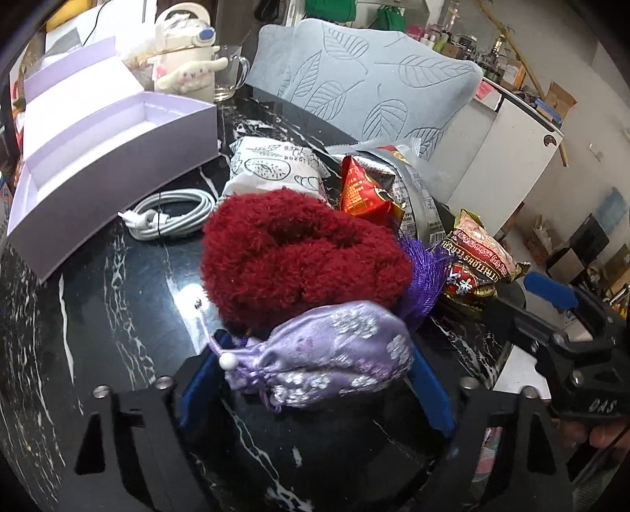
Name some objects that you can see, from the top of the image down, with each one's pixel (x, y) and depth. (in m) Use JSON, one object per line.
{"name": "clear glass mug", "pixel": [228, 80], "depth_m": 0.317}
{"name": "white snack packet", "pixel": [258, 165], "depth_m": 0.135}
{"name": "red snack packet", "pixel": [362, 197], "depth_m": 0.143}
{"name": "coiled white cable", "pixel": [144, 223], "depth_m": 0.137}
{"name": "dark red fuzzy cloth", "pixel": [269, 259], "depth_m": 0.101}
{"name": "brown candy packet", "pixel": [480, 262], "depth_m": 0.122}
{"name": "purple tassel", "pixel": [430, 267], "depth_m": 0.113}

